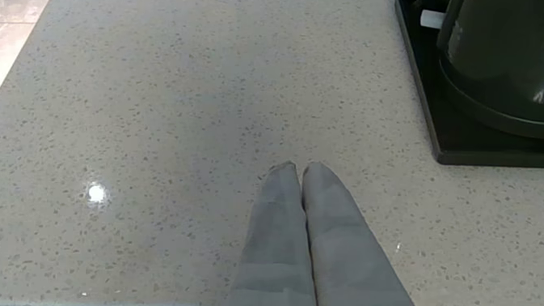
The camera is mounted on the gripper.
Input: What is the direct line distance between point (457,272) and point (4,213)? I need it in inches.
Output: 12.0 in
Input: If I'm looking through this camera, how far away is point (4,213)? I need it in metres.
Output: 0.352 m
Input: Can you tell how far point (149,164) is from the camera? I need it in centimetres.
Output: 38.9 cm
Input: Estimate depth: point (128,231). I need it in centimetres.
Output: 34.4 cm
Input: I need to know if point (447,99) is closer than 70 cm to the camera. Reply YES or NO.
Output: YES
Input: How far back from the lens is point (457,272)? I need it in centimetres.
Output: 32.9 cm
